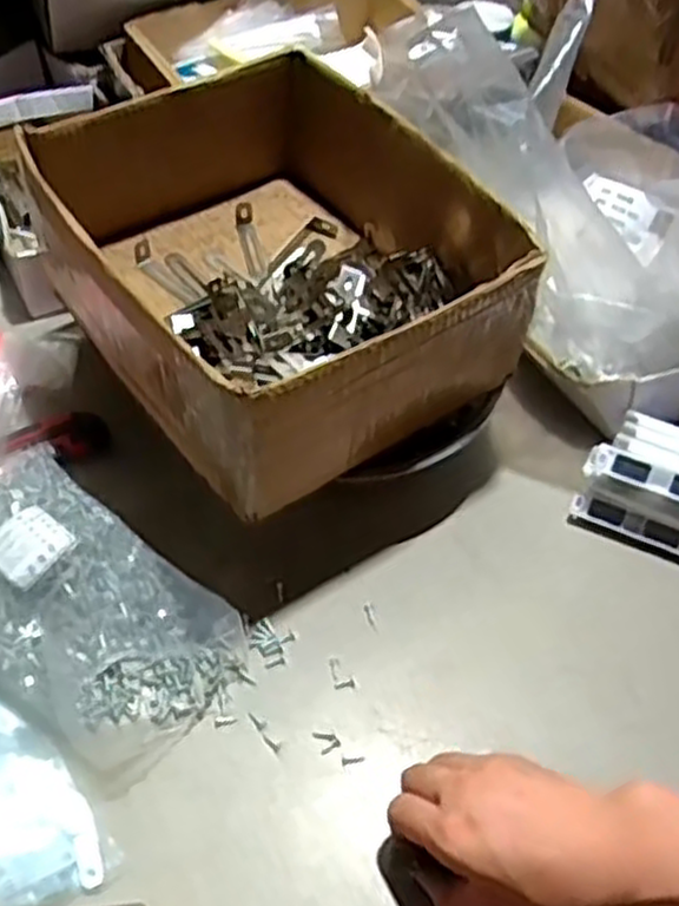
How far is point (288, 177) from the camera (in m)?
0.584
